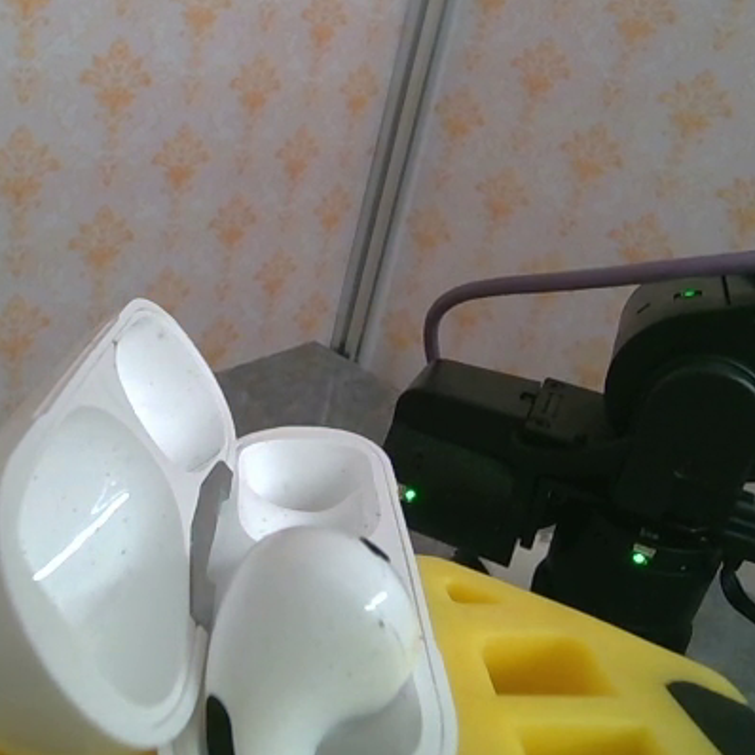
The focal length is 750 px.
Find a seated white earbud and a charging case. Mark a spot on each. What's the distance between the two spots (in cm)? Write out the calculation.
Seated white earbud: pixel (313, 649), depth ≈ 5.1 cm
Charging case: pixel (55, 636), depth ≈ 5.0 cm
Difference in the image plane ≈ 1.7 cm
Depth difference = 5.1 − 5.0 = 0.1 cm
Total distance = √(difference in the image plane² + depth difference²) = √(1.7² + 0.1²) = 1.7 cm
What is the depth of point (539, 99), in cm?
70.0
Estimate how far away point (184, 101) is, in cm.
59.0
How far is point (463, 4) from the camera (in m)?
0.730
